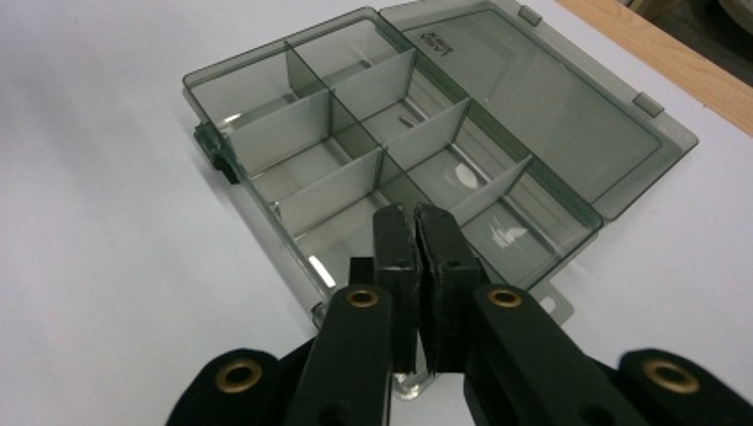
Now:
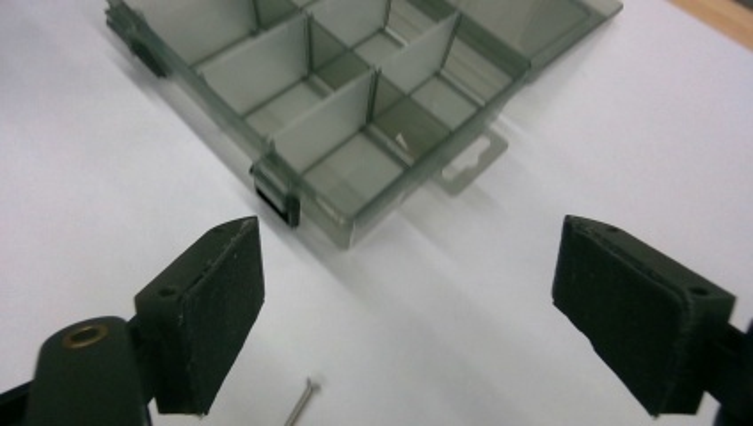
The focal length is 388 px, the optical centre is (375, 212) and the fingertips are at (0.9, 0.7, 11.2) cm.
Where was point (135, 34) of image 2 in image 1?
[219, 152]
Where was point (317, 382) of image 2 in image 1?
out of view
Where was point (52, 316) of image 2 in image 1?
out of view
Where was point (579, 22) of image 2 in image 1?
[651, 153]
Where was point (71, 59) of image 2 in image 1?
[157, 154]
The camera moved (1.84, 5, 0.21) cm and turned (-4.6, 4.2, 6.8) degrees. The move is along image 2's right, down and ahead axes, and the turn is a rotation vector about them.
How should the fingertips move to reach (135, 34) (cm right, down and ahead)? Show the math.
Match in image 1: (219, 152)
Lens distortion: small
Corrected for the turn = (219, 152) rotated by (4.6, -4.2, -6.8) degrees = (174, 139)
Disparity in y = 139 - 34 = 105 px
Pixels from centre = 139 - 212 = -73 px
Depth = (focal length * move down - pixels from centre * move ahead) / disparity = (388 * 5 - (-73) * 0.21) / 105 = (1940 - (-15.33)) / 105 = 1955.33 / 105 = 18.6 cm
Right of the camera ~ -11.6 cm
Down from the camera ~ -8.7 cm
Offset = (right, down, depth) - fingertips = (-11.6, -8.7, 18.6) - (0.9, 0.7, 11.2) = (-12.5, -9.4, 7.4) cm
If I closed now, would that point be between the fingertips? no
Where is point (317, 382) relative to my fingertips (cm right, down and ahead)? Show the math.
Match in image 1: out of view, so can't triangulate
Depth ~ 15.7 cm
Right of the camera = (x - centre x) * depth / focal length = (317 - 375) * 15.7 / 388 = -2.3 cm
Down from the camera = (y - centre y) * depth / focal length = (382 - 212) * 15.7 / 388 = 6.9 cm
Offset = (right, down, depth) - fingertips = (-2.3, 6.9, 15.7) - (0.9, 0.7, 11.2) = (-3.2, 6.2, 4.5) cm
If I closed now, would that point be between the fingertips? no
